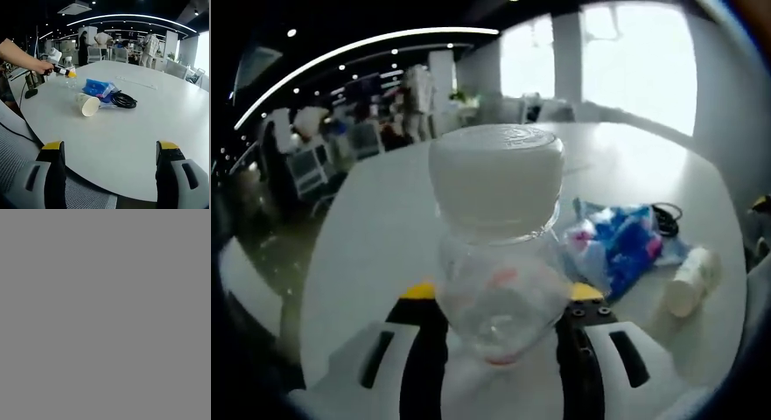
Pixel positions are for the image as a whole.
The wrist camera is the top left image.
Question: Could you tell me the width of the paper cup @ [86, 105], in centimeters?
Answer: 8.2

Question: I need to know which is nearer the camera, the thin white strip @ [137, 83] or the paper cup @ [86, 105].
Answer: paper cup

